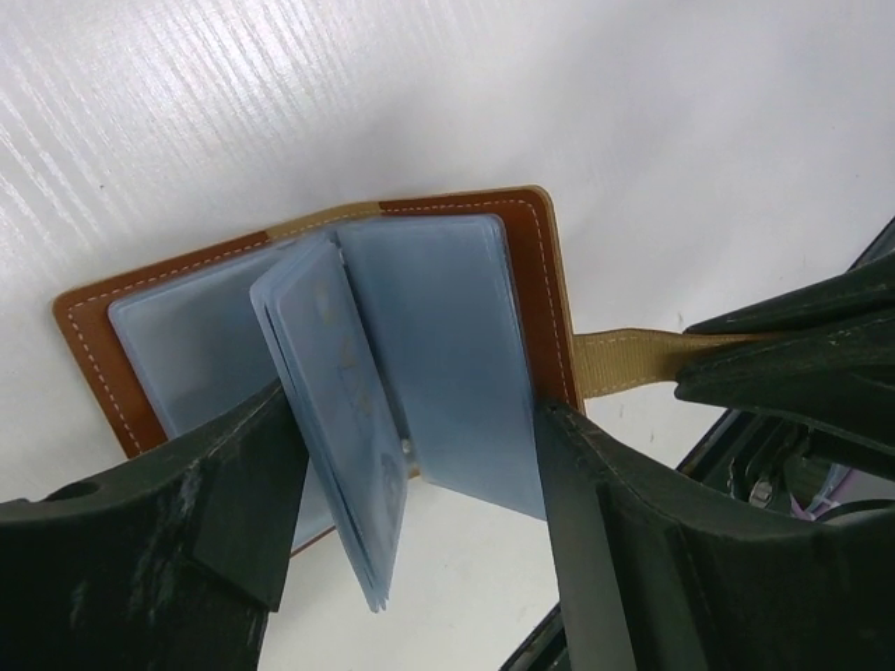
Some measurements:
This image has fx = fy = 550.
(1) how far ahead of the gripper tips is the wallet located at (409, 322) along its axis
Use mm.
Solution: Approximately 23 millimetres.
